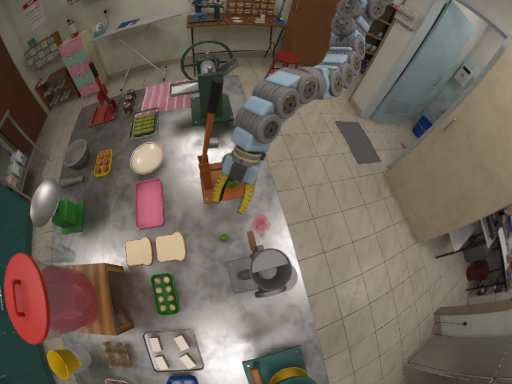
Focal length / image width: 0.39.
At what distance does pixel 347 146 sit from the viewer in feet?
6.71

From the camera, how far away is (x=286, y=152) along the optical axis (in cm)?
187.8

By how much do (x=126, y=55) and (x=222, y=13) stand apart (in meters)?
1.45

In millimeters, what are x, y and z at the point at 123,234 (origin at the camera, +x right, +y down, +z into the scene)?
(-519, 166, 648)

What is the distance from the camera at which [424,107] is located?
233.8cm

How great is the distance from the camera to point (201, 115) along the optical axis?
2.932ft

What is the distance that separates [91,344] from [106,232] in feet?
1.63

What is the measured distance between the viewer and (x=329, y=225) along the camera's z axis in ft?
5.33

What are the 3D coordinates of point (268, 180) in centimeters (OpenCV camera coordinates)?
(5.2, -4.8, 82.8)

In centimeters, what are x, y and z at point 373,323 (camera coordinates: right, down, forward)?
(104.8, 117.3, 128.3)

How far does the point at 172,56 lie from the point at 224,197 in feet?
8.83

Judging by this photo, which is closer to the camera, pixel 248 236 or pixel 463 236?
pixel 248 236

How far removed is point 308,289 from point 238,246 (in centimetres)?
99.7

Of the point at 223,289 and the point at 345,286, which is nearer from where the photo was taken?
the point at 223,289

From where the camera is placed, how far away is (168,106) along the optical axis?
3.082 ft

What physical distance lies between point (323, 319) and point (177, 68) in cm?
336.9

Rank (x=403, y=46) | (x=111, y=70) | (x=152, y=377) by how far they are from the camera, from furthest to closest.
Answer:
1. (x=111, y=70)
2. (x=403, y=46)
3. (x=152, y=377)

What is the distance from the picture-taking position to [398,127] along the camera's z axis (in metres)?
2.44

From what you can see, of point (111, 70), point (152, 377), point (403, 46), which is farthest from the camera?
point (111, 70)

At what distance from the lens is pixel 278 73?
385 mm

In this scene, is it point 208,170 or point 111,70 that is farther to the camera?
point 111,70

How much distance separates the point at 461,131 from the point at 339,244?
4.840 ft

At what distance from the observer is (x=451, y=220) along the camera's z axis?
1201 mm
